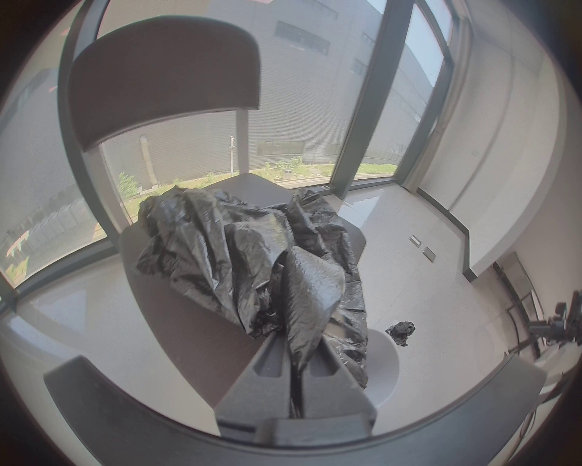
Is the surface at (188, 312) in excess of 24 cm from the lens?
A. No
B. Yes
A
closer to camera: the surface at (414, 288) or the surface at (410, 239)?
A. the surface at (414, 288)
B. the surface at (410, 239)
A
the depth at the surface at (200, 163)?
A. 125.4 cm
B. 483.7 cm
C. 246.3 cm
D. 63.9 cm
D
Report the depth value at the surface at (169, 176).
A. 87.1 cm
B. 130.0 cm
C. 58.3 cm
C
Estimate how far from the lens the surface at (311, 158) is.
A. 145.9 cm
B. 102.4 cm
B
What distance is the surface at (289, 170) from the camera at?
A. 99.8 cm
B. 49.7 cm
A
